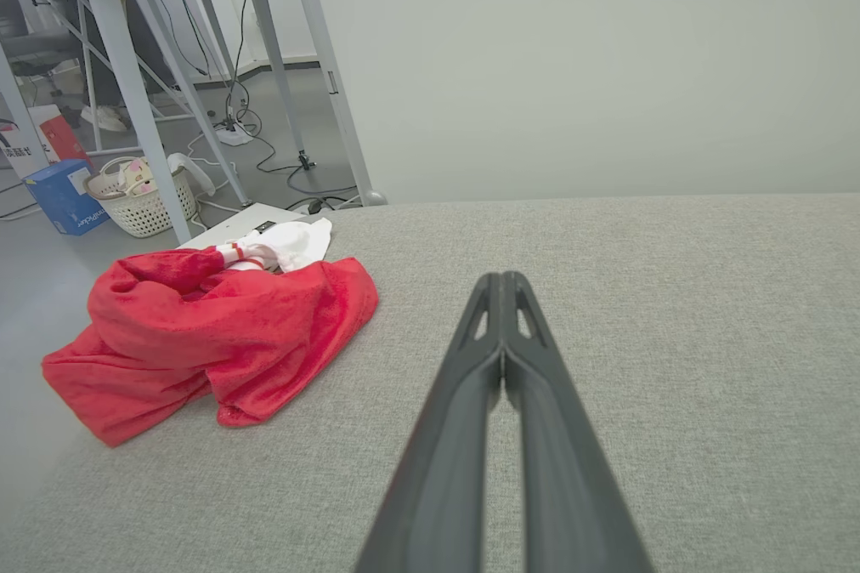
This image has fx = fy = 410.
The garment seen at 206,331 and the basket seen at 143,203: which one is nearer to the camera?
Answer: the garment
